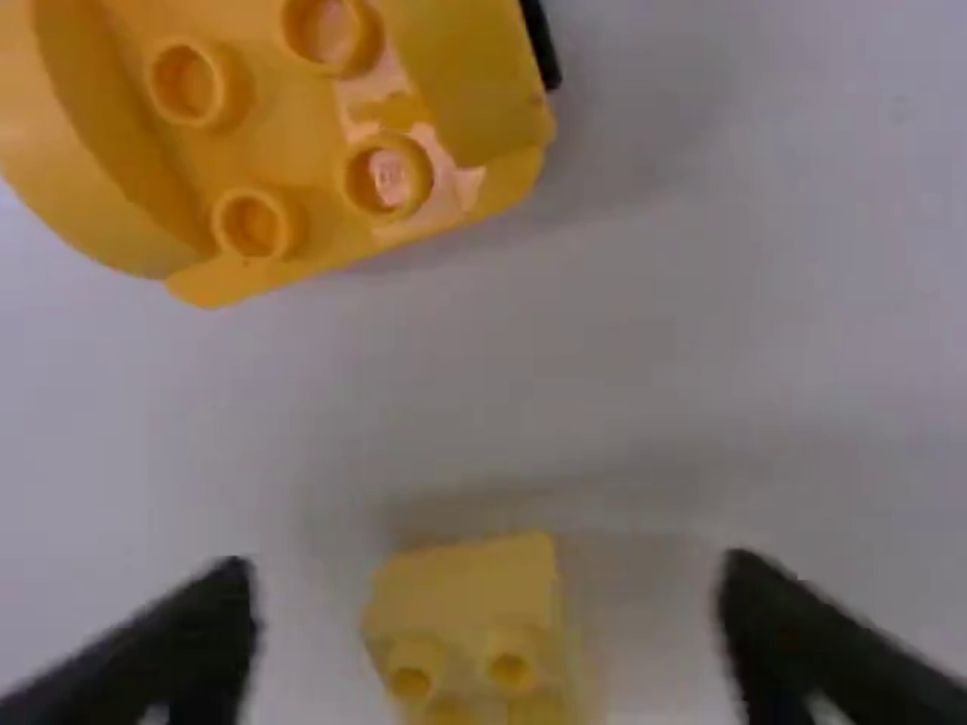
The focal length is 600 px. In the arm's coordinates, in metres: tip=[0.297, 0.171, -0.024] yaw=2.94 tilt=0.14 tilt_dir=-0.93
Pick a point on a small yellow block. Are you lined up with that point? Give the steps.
Small yellow block: pixel (467, 626)
Going straight down, the gripper lands at: (489, 586)
Error right in the picture ≈ -0.003 m
Error up in the picture ≈ -0.003 m
Picture right, in the arm's axes = (cos(yaw), sin(yaw)) = (cos(2.94), sin(2.94)) = (-0.980, 0.200)
Picture up, in the arm's axes = (-sin(yaw), cos(yaw)) = (-0.200, -0.980)
Move = error right × picture right + error up × picture up = -0.003 × (-0.980, 0.200) + (-0.003) × (-0.200, -0.980) = (0.004, 0.002) m
New position = tip + move = (0.297, 0.171) + (0.004, 0.002) = (0.301, 0.173) m
Length of the move = √(0.004² + 0.002²) = 0.004 m
Lined up (within 0.02 m)? 0.004 < 0.02, so yes
